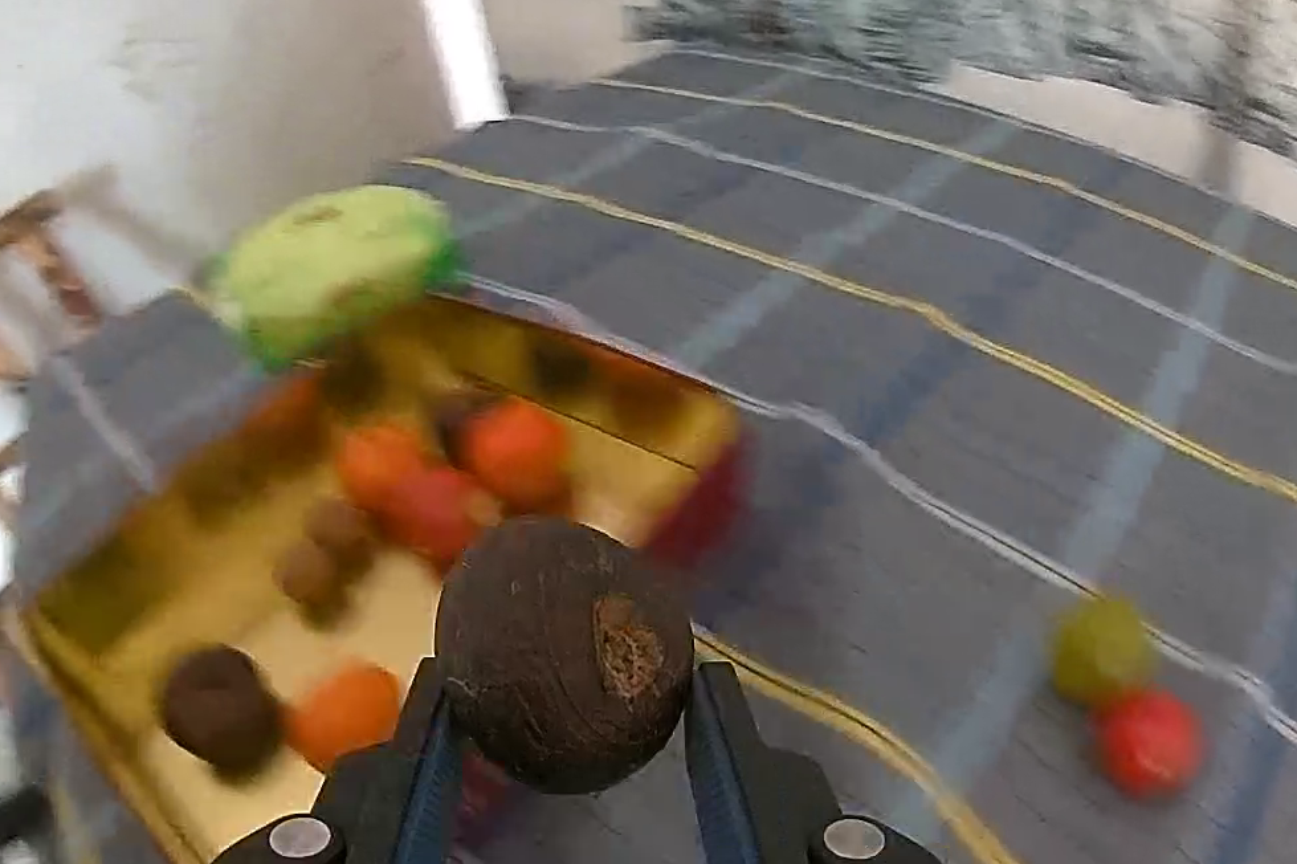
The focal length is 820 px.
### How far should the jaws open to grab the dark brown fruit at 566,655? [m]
0.037 meters.

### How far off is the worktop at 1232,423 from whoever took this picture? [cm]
29.3 centimeters.

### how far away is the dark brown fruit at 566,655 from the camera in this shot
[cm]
10.2 centimeters.

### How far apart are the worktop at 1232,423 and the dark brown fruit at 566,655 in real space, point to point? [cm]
37.1 centimeters.

